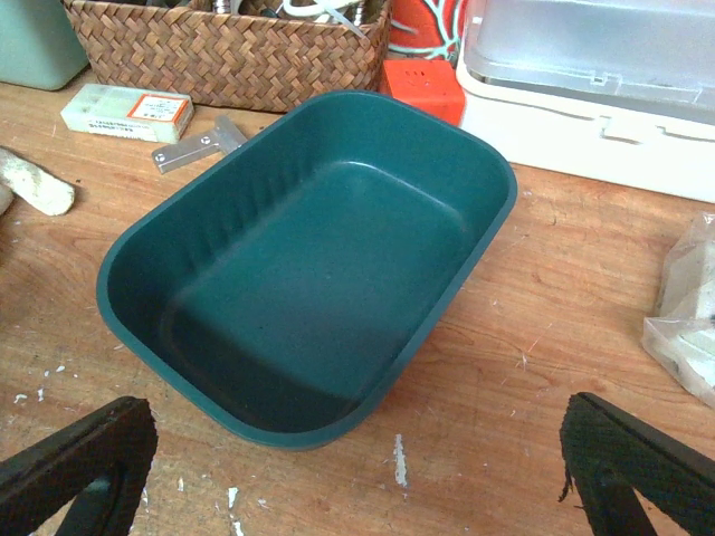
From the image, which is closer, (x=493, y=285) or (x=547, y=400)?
(x=547, y=400)

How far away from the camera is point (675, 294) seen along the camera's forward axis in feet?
0.96

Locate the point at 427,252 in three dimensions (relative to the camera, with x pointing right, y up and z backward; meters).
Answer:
(0.054, 0.009, -0.318)

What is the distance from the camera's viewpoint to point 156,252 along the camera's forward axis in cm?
25.4

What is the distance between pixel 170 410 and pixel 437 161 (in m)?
0.25

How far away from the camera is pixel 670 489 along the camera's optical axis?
0.06m

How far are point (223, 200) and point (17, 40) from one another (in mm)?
248

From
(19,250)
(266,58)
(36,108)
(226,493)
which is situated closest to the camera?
(226,493)

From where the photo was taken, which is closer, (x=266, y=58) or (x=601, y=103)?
(x=601, y=103)

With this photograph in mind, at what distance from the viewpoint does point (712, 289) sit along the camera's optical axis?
269 mm

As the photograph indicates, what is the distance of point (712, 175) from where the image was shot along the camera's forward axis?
34.8 cm

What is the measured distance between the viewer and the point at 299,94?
37.3cm

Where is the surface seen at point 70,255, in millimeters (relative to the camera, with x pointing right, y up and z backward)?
(-199, 7, -302)

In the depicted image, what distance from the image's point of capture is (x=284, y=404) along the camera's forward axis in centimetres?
25.0

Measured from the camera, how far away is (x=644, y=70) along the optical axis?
301 mm

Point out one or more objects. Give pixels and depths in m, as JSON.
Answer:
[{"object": "wicker basket", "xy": [222, 50], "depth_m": 0.351}, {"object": "white lidded box", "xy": [591, 56], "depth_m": 0.302}, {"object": "teal bin", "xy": [313, 268], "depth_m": 0.304}, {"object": "small carton", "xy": [126, 112], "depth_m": 0.367}]

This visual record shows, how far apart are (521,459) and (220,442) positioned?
16.8cm

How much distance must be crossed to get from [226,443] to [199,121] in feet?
0.93
